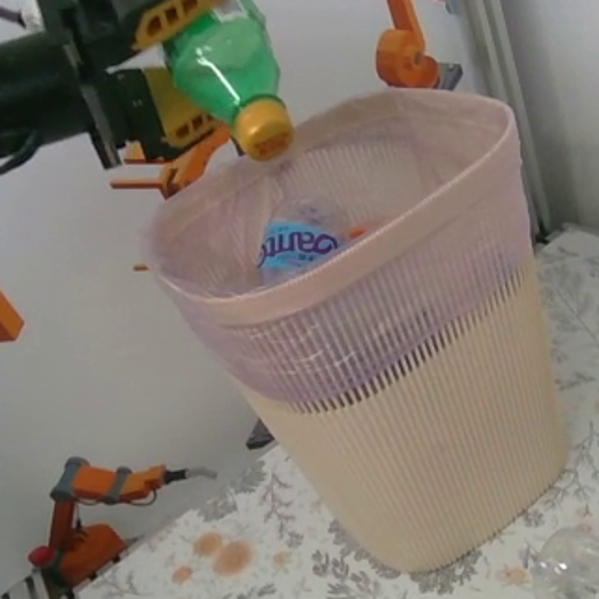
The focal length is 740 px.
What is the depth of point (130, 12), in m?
0.370
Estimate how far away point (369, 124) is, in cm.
60.7
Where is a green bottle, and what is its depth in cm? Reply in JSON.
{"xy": [221, 60], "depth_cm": 39.1}
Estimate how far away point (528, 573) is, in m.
0.564
